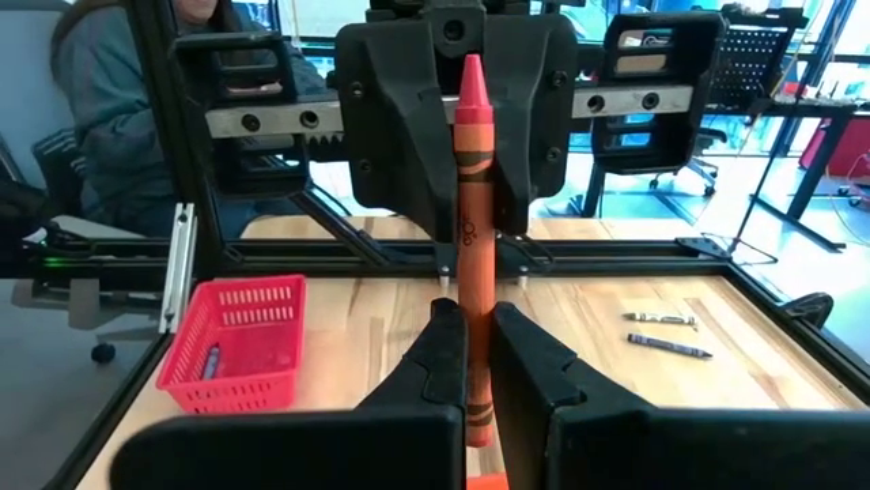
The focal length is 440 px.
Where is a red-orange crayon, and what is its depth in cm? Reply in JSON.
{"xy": [471, 259], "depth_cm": 9.6}
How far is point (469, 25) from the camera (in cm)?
13.9
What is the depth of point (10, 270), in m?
0.555
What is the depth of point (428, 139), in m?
0.107
